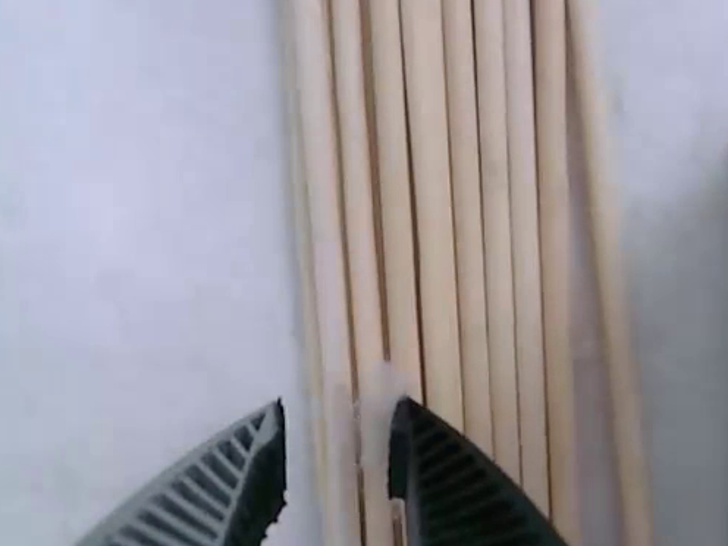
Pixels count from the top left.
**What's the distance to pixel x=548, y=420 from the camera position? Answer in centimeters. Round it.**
14 centimeters

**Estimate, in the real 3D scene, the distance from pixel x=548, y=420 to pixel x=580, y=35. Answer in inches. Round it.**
3 inches

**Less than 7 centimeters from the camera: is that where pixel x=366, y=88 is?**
no

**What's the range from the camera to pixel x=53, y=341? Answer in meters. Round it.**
0.14 meters

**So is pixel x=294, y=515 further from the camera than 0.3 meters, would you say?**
no

